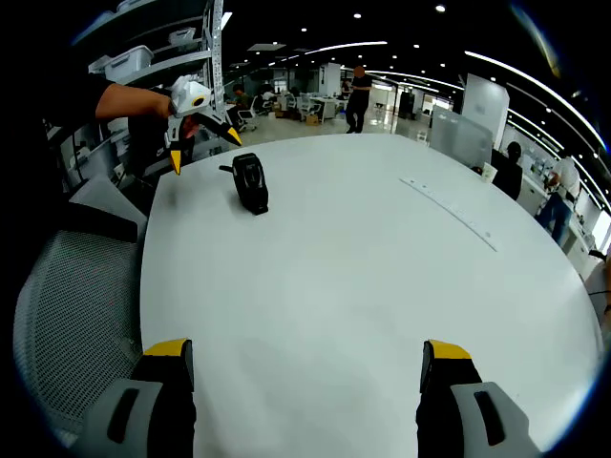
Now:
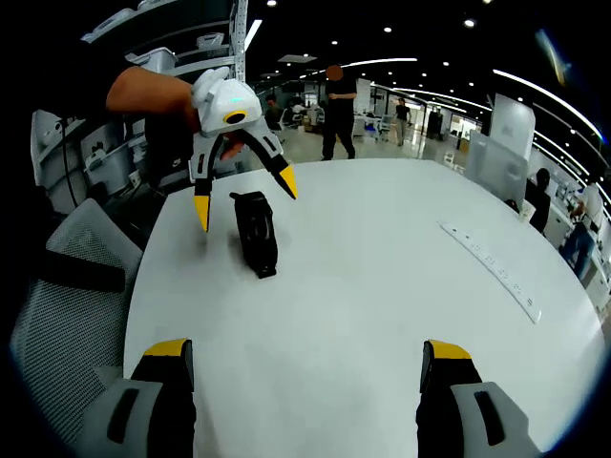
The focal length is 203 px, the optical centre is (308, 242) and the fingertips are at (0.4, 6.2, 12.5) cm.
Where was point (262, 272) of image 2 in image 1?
[257, 209]
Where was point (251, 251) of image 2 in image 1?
[248, 196]
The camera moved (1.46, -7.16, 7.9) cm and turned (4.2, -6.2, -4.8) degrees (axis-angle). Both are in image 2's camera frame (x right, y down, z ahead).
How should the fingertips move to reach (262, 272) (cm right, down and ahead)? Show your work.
In image 1: (257, 209)
Lens distortion: small
Corrected for the turn = (257, 209) rotated by (-4.2, 6.2, 4.8) degrees = (282, 222)
Shift in y = 222 - 272 = -50 px
Pixels from centre = 222 - 242 = -20 px
Depth = (focal length · move down - pixels from centre · move ahead) / shift = (203 · (-7.16) - (-20) · 7.9) / (-50) = (-1453.48 - (-158)) / (-50) = -1295.48 / (-50) = 25.9 cm
Right of the camera ≈ -6.1 cm
Down from the camera ≈ 3.9 cm
Offset = (right, down, depth) - fingertips = (-6.1, 3.9, 25.9) - (0.4, 6.2, 12.5) = (-6.5, -2.3, 13.4) cm
If I closed now, would that point be between the fingertips? no
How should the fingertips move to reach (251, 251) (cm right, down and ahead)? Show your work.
In image 1: (248, 196)
Lens distortion: too large to triangulate
Estimated depth ≈ 25.5 cm
Right of the camera ≈ -7.4 cm
Down from the camera ≈ 1.2 cm
Offset = (right, down, depth) - fingertips = (-7.4, 1.2, 25.5) - (0.4, 6.2, 12.5) = (-7.8, -5.0, 13.0) cm
If I closed now, would that point be between the fingertips? no
